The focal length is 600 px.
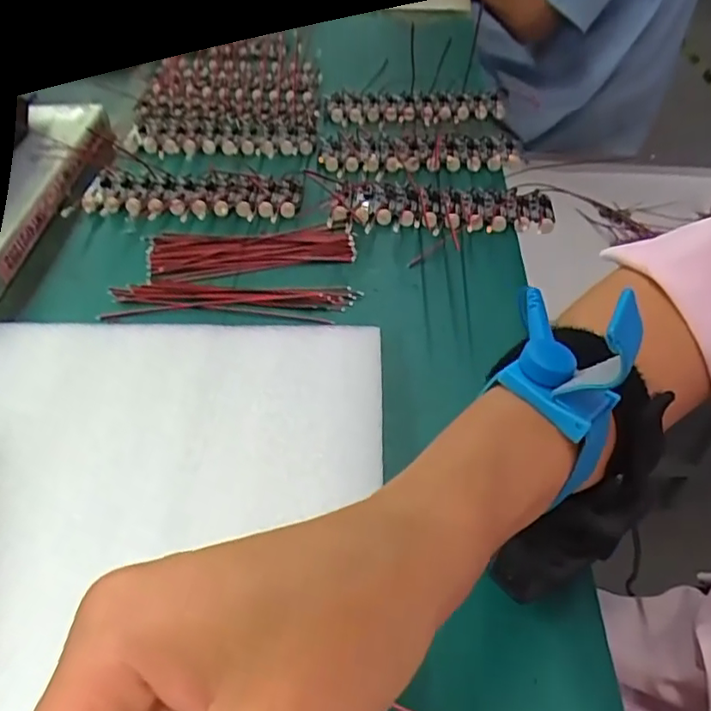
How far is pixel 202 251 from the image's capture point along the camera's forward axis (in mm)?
398

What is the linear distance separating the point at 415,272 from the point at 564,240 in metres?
0.436

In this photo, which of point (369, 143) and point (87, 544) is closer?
point (87, 544)

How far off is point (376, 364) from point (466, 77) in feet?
1.209

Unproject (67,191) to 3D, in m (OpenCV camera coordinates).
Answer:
(-0.204, -0.116, 0.422)

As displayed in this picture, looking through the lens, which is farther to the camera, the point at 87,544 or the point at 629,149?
the point at 629,149

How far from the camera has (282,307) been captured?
361 mm

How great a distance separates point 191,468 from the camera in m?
0.276

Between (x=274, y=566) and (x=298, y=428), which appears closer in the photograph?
(x=274, y=566)

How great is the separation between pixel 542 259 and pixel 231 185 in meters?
0.450

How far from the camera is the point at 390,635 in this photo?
0.391 feet

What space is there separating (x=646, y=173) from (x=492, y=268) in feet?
2.304

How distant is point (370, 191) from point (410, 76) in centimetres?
16.2

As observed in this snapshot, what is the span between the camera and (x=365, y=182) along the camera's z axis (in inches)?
17.96

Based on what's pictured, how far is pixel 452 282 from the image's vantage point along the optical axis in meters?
0.384

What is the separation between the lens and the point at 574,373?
0.583 ft

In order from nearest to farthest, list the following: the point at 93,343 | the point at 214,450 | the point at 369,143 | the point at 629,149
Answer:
the point at 214,450
the point at 93,343
the point at 369,143
the point at 629,149

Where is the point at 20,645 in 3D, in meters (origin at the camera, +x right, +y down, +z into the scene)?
(-0.126, 0.109, 0.225)

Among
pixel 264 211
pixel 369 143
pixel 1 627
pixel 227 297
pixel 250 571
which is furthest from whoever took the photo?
pixel 369 143

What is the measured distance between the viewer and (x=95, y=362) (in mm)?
319

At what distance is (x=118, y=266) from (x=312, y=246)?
0.128 metres

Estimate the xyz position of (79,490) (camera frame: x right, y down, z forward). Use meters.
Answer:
(-0.124, 0.061, 0.268)

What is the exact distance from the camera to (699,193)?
93.7 cm
